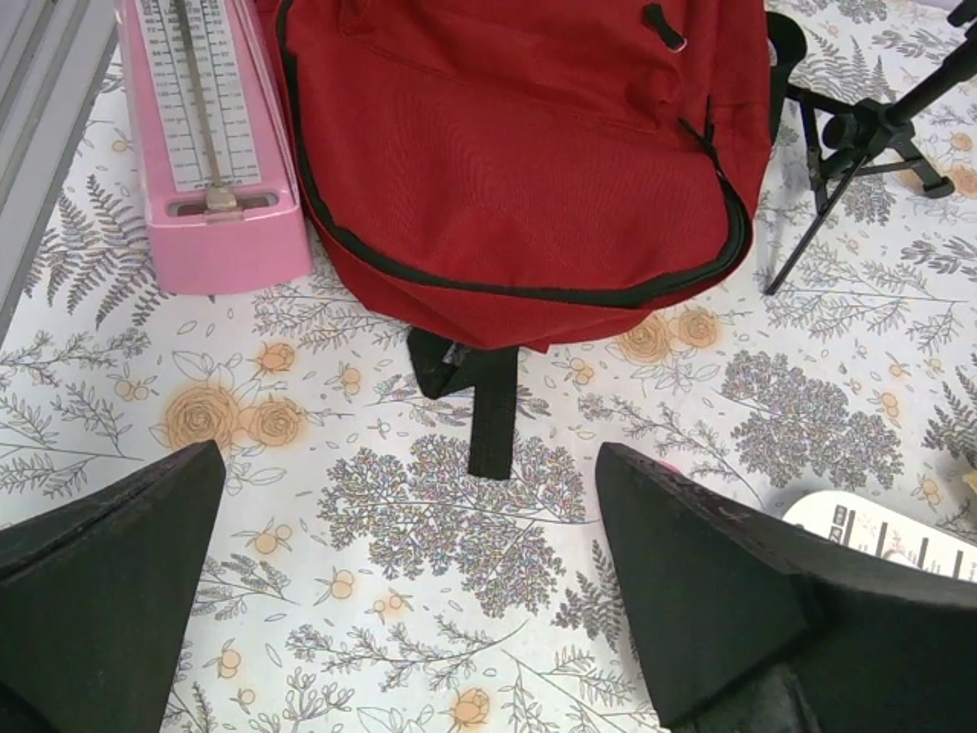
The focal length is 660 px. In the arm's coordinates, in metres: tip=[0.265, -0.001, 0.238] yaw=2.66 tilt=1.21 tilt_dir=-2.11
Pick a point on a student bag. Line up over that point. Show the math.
Student bag: pixel (524, 138)
Spot straight below the gripper: (345, 540)
Gap right in the image ≈ 0.096 m
Gap up in the image ≈ 0.231 m
Image right, in the arm's axes = (cos(yaw), sin(yaw)) = (cos(2.66), sin(2.66)) = (-0.886, 0.463)
Image up, in the arm's axes = (-sin(yaw), cos(yaw)) = (-0.463, -0.886)
Move = gap right · image right + gap up · image up = 0.096 · (-0.886, 0.463) + 0.231 · (-0.463, -0.886) = (-0.192, -0.160) m
New position = tip + move = (0.265, -0.001) + (-0.192, -0.160) = (0.073, -0.161) m
Length of the move = √((-0.192)² + (-0.160)²) = 0.250 m
Lined up already (within 0.02 m)? 0.250 ≥ 0.02, so no
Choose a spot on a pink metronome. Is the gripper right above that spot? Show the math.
Pink metronome: pixel (211, 138)
Spot straight below the gripper: (345, 540)
Gap right in the image ≈ -0.074 m
Gap up in the image ≈ 0.169 m
Image right, in the arm's axes = (cos(yaw), sin(yaw)) = (cos(2.66), sin(2.66)) = (-0.886, 0.463)
Image up, in the arm's axes = (-sin(yaw), cos(yaw)) = (-0.463, -0.886)
Move = gap right · image right + gap up · image up = -0.074 · (-0.886, 0.463) + 0.169 · (-0.463, -0.886) = (-0.013, -0.184) m
New position = tip + move = (0.265, -0.001) + (-0.013, -0.184) = (0.252, -0.185) m
Length of the move = √((-0.013)² + (-0.184)²) = 0.184 m
Lined up (within 0.02 m)? 0.184 ≥ 0.02, so no
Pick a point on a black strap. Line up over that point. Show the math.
Black strap: pixel (490, 405)
Spot straight below the gripper: (345, 540)
Gap right in the image ≈ 0.084 m
Gap up in the image ≈ 0.080 m
Image right, in the arm's axes = (cos(yaw), sin(yaw)) = (cos(2.66), sin(2.66)) = (-0.886, 0.463)
Image up, in the arm's axes = (-sin(yaw), cos(yaw)) = (-0.463, -0.886)
Move = gap right · image right + gap up · image up = 0.084 · (-0.886, 0.463) + 0.080 · (-0.463, -0.886) = (-0.111, -0.032) m
New position = tip + move = (0.265, -0.001) + (-0.111, -0.032) = (0.154, -0.033) m
Length of the move = √((-0.111)² + (-0.032)²) = 0.116 m
Lined up already (within 0.02 m)? 0.116 ≥ 0.02, so no
